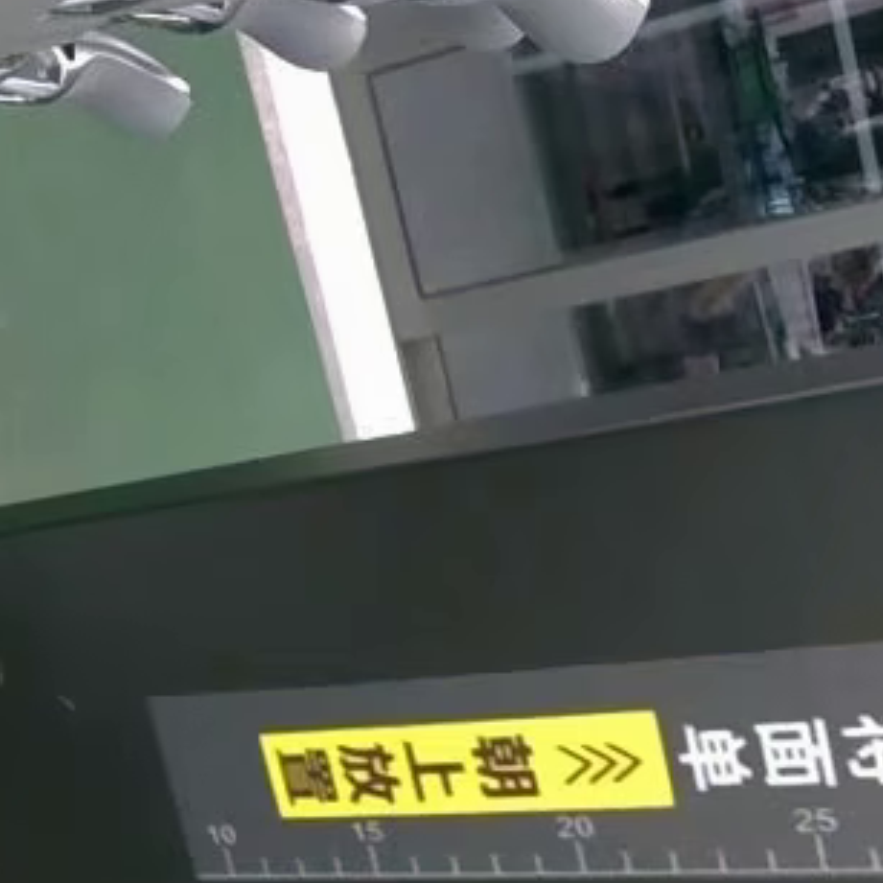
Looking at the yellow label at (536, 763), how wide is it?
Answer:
2.1 cm or so.
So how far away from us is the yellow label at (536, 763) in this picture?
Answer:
The camera is 26.7 cm from the yellow label at (536, 763).
